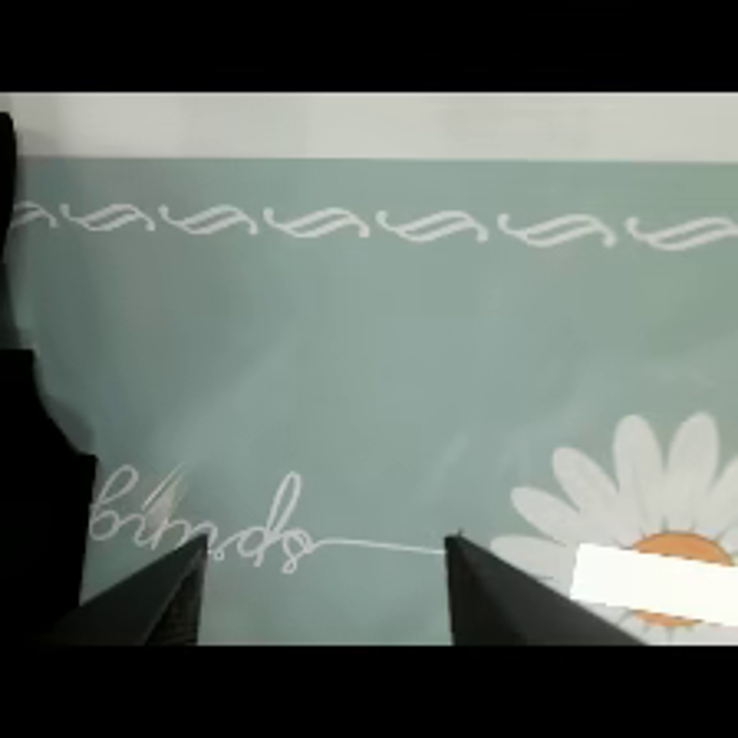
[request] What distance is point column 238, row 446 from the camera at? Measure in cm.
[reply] approx. 27.8cm
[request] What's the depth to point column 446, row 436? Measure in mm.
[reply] approx. 255mm
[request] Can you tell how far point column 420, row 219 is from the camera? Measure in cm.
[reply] approx. 22.8cm
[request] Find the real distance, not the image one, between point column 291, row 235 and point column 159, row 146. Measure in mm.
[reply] approx. 50mm
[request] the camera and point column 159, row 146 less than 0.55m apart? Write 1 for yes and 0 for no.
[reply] 1
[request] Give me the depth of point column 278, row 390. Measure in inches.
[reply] approx. 10.4in
